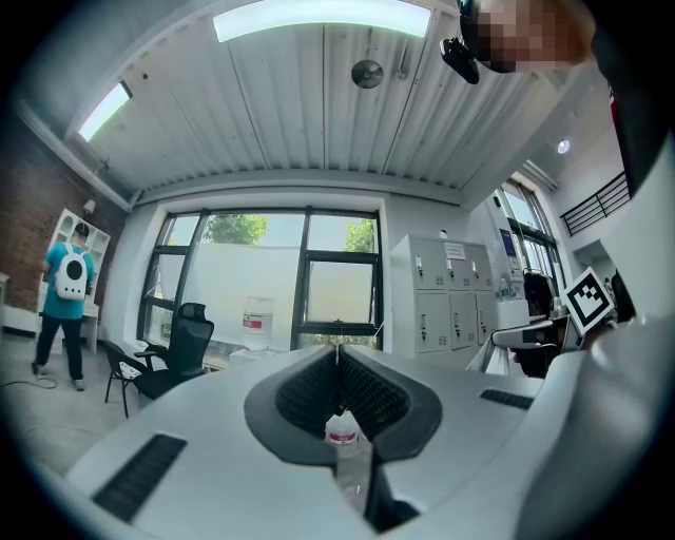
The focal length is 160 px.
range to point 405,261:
52.2 inches
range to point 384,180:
77.7 inches
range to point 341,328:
69.7 inches
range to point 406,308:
49.3 inches
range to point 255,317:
47.2 inches
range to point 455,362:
39.7 inches
